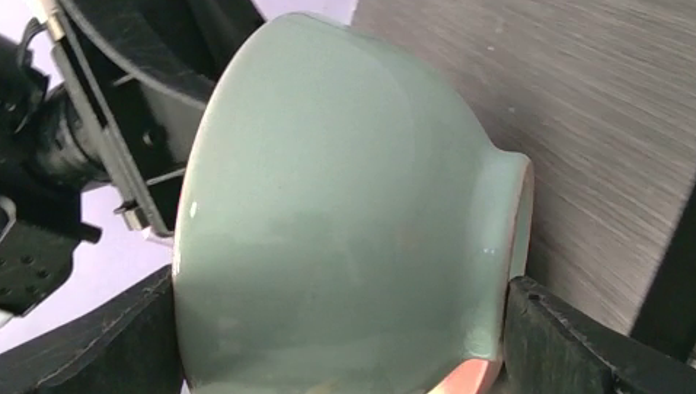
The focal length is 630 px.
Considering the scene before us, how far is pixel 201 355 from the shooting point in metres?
0.127

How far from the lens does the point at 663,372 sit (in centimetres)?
8.5

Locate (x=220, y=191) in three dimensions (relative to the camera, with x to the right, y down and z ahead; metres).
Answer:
(-0.025, -0.001, 0.126)

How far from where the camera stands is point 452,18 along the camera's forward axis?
20.25 inches

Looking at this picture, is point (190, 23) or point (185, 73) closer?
point (185, 73)

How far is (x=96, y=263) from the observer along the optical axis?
2.607 ft

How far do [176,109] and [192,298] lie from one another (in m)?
0.125

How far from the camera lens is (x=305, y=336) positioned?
125mm

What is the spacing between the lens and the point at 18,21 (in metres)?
0.630

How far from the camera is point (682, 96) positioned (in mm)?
326

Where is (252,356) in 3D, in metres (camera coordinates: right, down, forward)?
(-0.019, 0.032, 0.126)

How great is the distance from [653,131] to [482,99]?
6.01 inches

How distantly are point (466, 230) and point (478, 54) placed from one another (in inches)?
14.75

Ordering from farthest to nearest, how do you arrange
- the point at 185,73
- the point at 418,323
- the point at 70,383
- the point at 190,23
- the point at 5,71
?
the point at 5,71 > the point at 190,23 > the point at 185,73 > the point at 418,323 > the point at 70,383

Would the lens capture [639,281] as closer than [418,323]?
No

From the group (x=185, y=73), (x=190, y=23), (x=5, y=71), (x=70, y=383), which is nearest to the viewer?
(x=70, y=383)

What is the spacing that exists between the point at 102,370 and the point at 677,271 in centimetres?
23.6

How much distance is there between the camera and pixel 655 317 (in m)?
0.261

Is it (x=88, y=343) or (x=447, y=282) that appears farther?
(x=447, y=282)

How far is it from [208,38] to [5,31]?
0.477 m

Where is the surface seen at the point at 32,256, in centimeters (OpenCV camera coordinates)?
(-16.5, 3.1, 33.0)

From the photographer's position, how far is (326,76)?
13.7 centimetres
